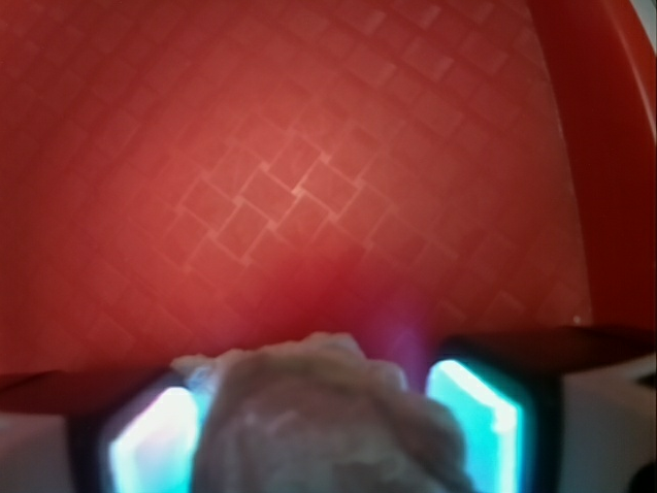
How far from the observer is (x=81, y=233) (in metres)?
0.08

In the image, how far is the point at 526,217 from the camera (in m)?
0.08

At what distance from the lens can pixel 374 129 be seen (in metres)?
0.08

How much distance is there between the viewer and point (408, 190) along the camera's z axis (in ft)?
0.27

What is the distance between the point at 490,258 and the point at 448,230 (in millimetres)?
12

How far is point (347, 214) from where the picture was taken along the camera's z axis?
80 mm

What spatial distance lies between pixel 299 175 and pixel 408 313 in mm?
41

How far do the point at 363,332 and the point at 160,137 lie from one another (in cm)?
6.7

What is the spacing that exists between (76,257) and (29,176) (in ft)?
0.08

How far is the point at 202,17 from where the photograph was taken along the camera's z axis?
80 millimetres

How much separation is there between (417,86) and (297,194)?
39 millimetres

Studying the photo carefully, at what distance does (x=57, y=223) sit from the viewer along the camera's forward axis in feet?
0.26

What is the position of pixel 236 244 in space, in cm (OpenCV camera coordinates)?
(-2.2, 0.0, 8.0)

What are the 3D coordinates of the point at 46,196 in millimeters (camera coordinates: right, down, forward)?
(-71, -13, 78)

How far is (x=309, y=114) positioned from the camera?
81 millimetres

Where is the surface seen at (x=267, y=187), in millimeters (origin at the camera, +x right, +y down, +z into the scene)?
(-14, -14, 80)

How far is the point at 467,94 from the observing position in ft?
0.27

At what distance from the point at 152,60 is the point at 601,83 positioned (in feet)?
0.35
